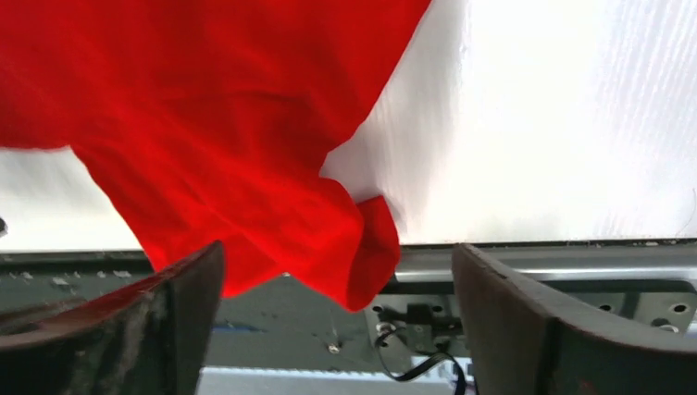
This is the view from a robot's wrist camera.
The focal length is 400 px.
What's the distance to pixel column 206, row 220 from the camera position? 25.0 cm
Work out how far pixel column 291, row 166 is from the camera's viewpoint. 20.6 cm
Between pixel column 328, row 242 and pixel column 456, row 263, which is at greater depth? Pixel column 328, row 242
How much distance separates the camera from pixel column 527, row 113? 18.9 cm
